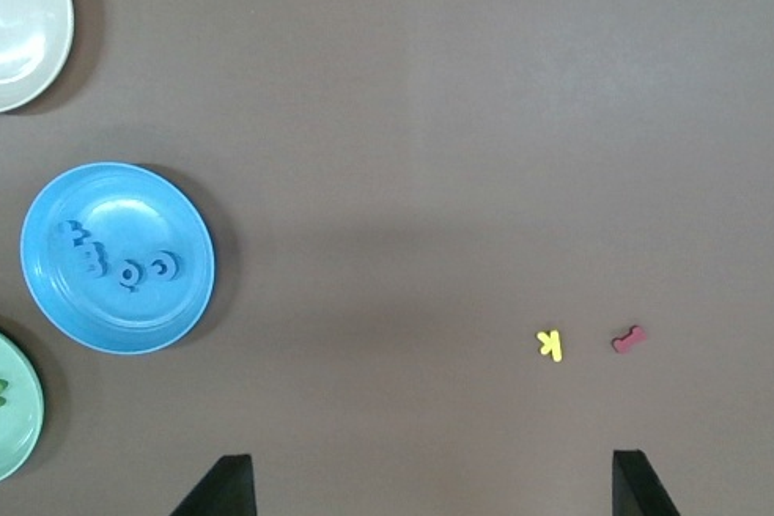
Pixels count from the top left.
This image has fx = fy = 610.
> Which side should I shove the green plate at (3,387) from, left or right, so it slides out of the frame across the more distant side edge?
left
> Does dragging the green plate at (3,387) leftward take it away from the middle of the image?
yes
